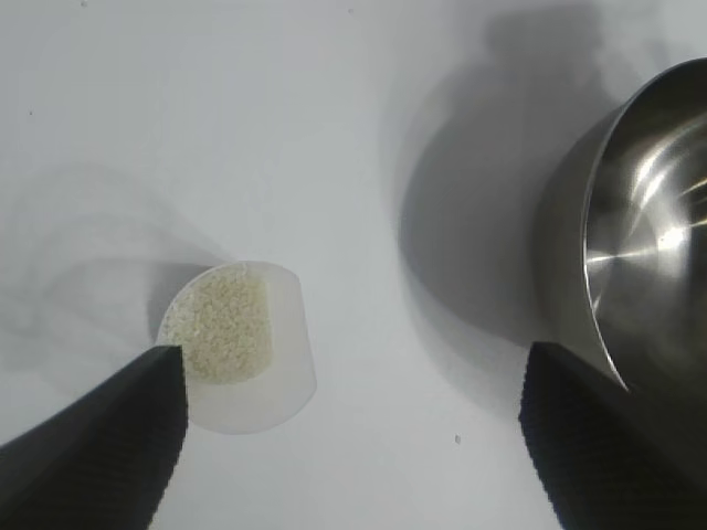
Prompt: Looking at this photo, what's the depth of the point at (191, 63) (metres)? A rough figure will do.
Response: 0.31 metres

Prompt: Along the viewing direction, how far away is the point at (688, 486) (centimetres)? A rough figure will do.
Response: 7 centimetres

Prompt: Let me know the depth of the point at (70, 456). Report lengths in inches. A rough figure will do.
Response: 3 inches

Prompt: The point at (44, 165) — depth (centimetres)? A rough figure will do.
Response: 28 centimetres

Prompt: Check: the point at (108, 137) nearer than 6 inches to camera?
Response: no

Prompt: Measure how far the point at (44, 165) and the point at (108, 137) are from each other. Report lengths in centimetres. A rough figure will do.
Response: 3 centimetres

